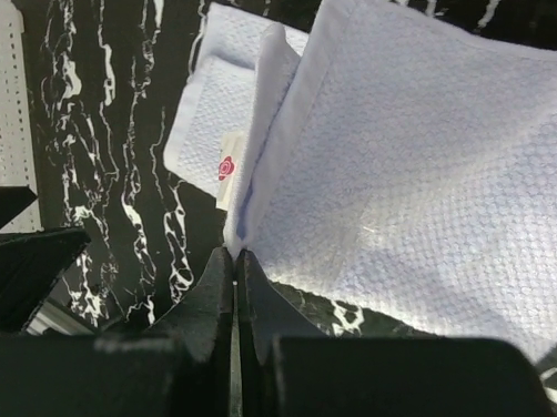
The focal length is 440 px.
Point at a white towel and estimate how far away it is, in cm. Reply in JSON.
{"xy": [417, 186], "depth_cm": 22.2}
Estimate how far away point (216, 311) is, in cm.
9.1
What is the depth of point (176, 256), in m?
0.402
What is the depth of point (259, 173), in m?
0.169
